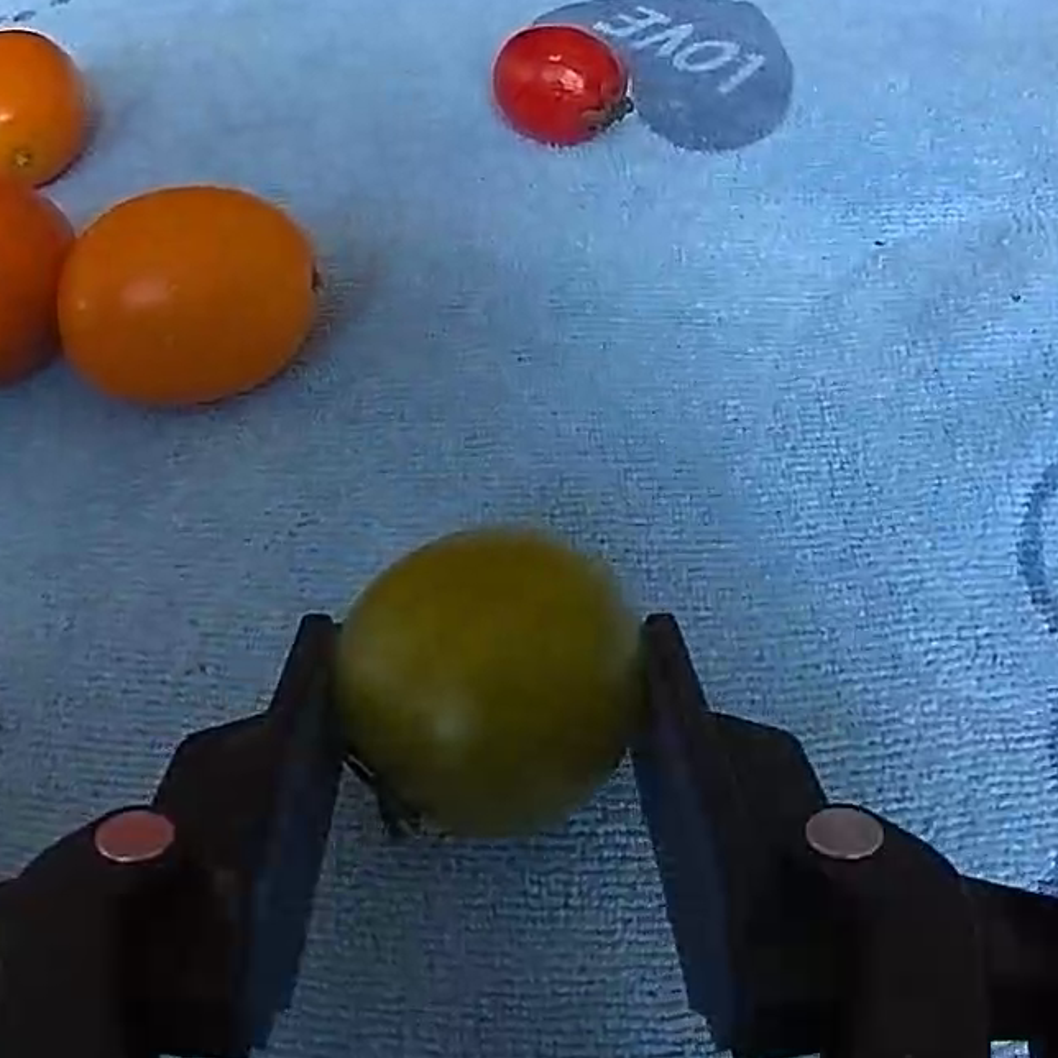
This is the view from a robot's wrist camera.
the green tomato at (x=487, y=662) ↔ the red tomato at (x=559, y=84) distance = 132 millimeters
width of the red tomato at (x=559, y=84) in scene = 27 millimeters
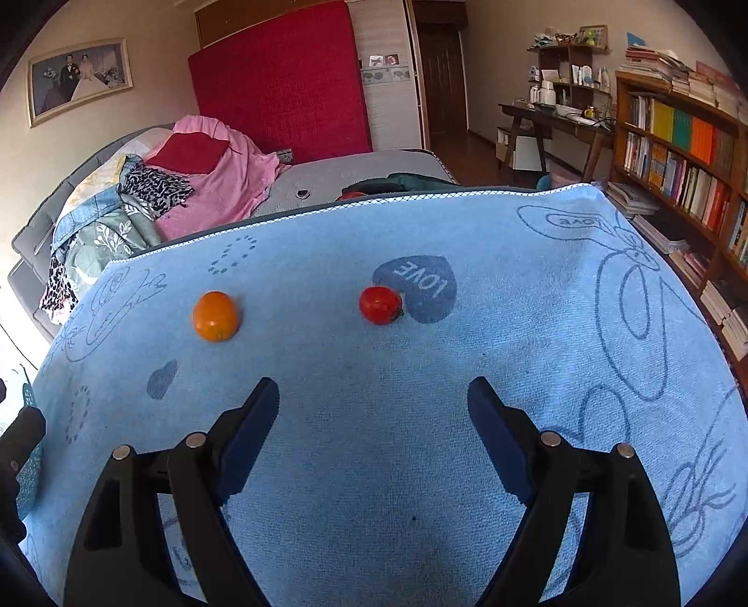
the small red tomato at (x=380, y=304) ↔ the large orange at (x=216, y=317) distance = 115 millimeters
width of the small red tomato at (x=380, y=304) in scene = 27 millimeters
